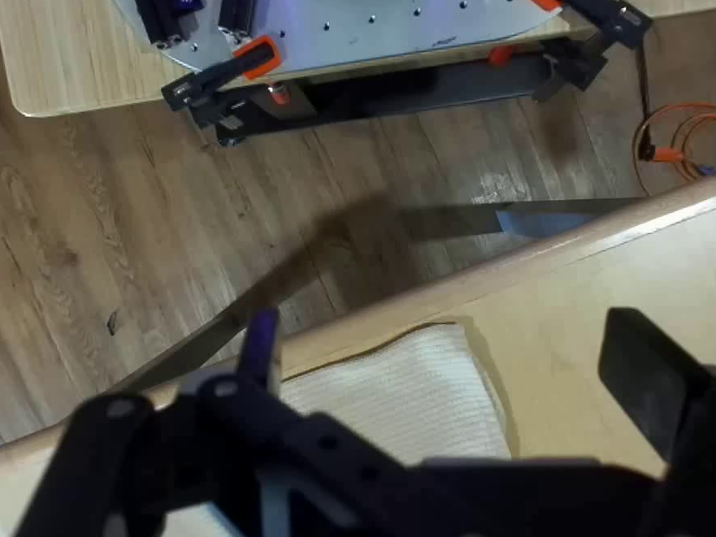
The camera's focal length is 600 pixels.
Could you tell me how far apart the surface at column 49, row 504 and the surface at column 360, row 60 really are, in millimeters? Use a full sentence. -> The distance of the surface at column 49, row 504 from the surface at column 360, row 60 is about 446 millimeters.
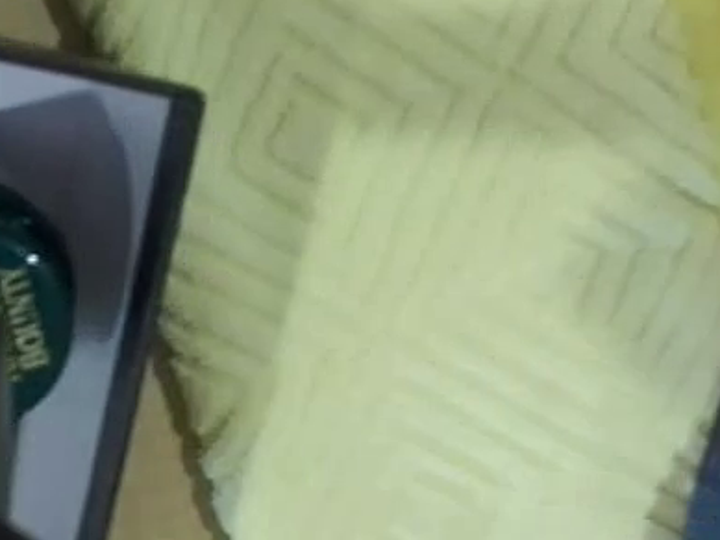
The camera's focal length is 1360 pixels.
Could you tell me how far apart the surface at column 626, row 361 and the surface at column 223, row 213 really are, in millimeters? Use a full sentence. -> The distance of the surface at column 626, row 361 from the surface at column 223, row 213 is about 126 millimeters.
